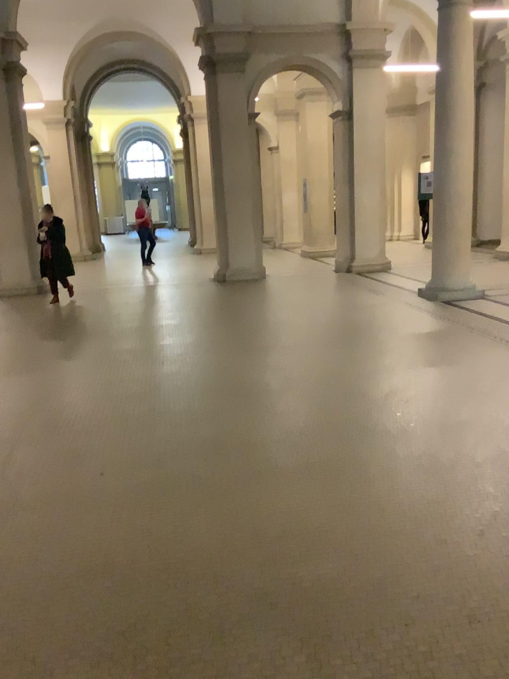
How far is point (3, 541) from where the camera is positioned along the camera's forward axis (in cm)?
314

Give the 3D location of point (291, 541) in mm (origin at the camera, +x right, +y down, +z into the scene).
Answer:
(172, 935, 3005)

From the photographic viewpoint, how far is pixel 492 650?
222 centimetres

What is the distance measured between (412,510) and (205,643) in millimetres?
1335

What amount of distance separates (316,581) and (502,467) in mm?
1539

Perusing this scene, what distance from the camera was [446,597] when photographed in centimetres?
251

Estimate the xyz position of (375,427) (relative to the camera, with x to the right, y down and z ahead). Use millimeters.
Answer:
(814, 594, 4400)

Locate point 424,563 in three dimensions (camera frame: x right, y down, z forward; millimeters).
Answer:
(723, 952, 2754)

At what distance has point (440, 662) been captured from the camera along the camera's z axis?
7.12 ft

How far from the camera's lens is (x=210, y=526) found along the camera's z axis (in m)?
3.20

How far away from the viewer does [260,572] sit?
9.07 ft

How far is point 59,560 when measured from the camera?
9.64ft

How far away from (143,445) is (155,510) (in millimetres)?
961

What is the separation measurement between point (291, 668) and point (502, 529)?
133 centimetres

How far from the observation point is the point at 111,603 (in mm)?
2598

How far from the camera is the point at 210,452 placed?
4.15m

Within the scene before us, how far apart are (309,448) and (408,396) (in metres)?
1.21
